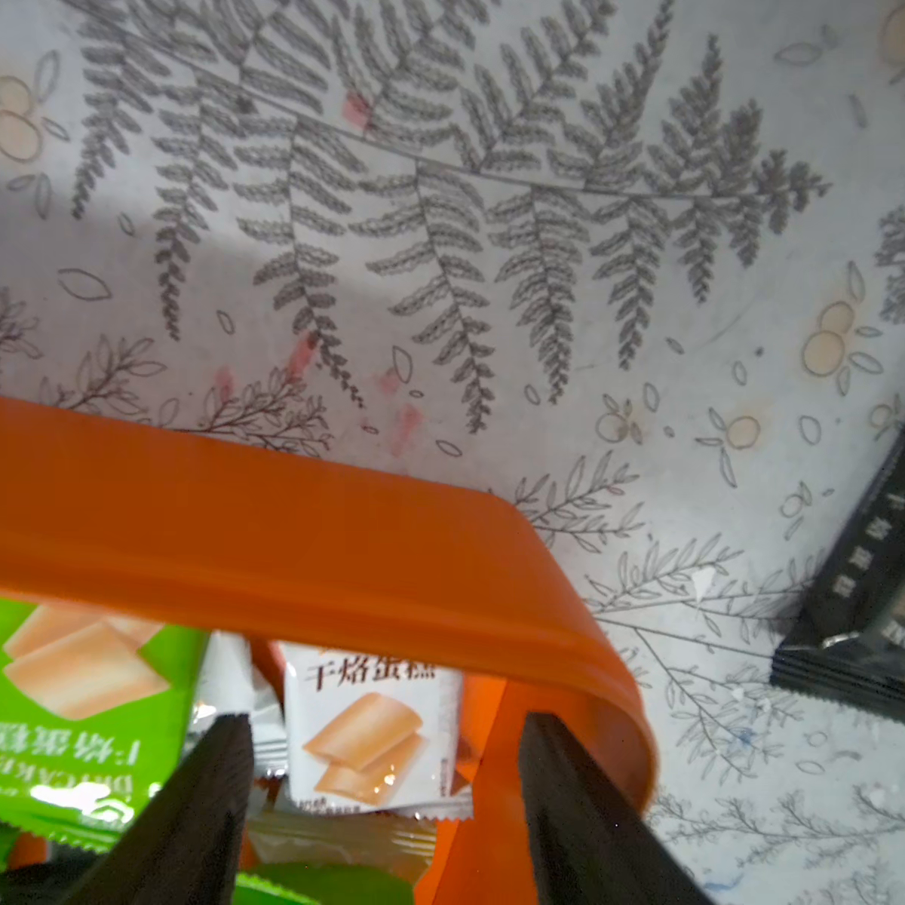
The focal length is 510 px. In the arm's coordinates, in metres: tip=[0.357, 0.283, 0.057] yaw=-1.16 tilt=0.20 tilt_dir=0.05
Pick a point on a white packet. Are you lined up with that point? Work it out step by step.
White packet: pixel (370, 708)
Spot straight below the gripper: (381, 651)
Gap right in the image ≈ -0.002 m
Gap up in the image ≈ -0.015 m
Image right, in the arm's axes = (cos(yaw), sin(yaw)) = (cos(-1.16), sin(-1.16)) = (0.399, -0.917)
Image up, in the arm's axes = (-sin(yaw), cos(yaw)) = (0.917, 0.399)
Move = gap right * image right + gap up * image up = -0.002 * (0.399, -0.917) + (-0.015) * (0.917, 0.399) = (-0.015, -0.004) m
Goal = tip + move = (0.357, 0.283) + (-0.015, -0.004) = (0.342, 0.279) m
Distance to move = sqrt((-0.015)^2 + (-0.004)^2) = 0.016 m
Lined up (within 0.02 m)? 0.016 < 0.02, so yes
